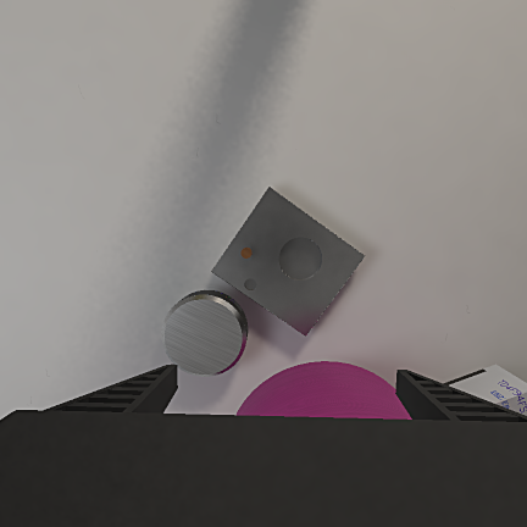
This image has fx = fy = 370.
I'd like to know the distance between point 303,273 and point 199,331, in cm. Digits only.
12
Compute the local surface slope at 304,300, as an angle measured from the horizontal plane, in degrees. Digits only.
0
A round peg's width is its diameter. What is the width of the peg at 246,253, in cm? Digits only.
1
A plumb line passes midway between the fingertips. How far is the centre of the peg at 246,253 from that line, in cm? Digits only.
4
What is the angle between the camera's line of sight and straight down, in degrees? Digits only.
6
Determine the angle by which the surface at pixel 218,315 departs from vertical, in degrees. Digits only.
90
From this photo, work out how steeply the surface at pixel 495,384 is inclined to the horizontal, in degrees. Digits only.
90
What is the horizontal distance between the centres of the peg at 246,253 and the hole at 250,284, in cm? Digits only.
3
